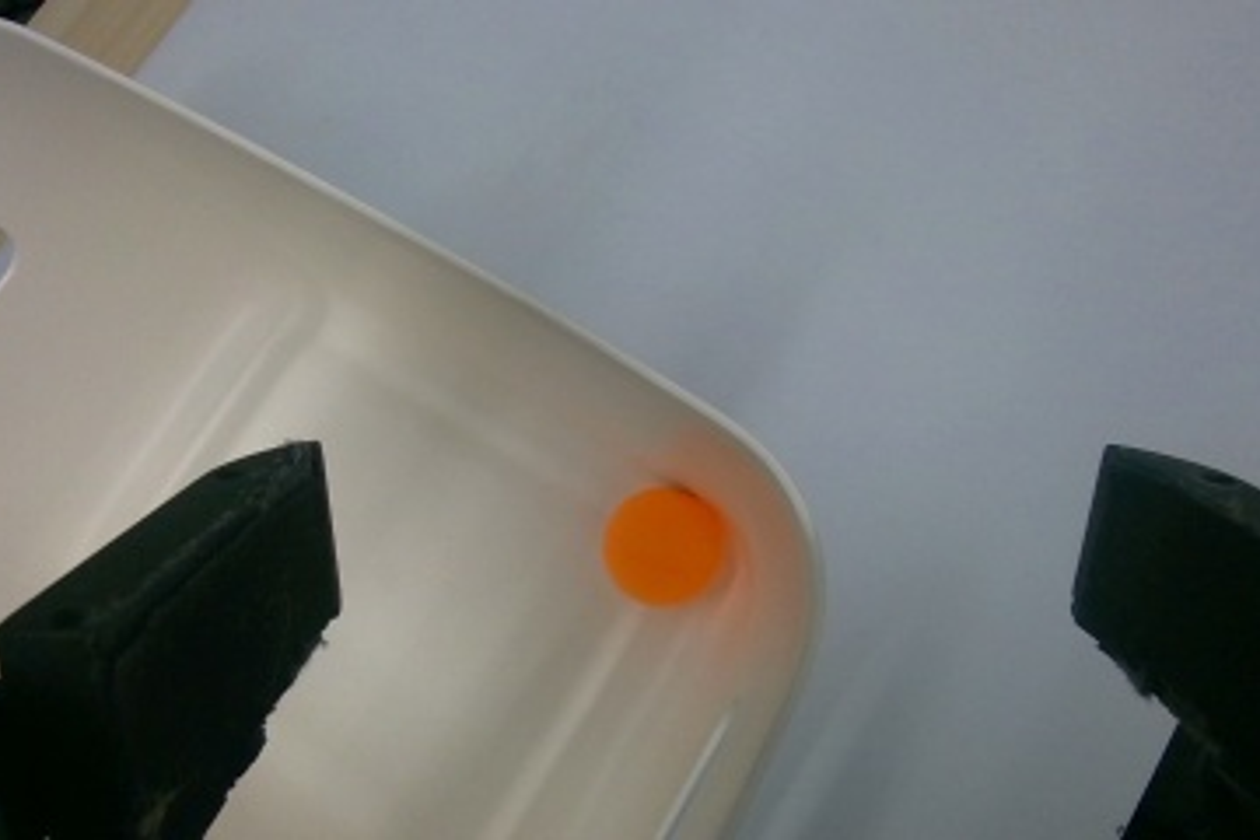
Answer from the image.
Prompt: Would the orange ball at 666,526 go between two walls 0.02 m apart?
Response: No

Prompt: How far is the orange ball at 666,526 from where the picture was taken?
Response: 27.4 cm

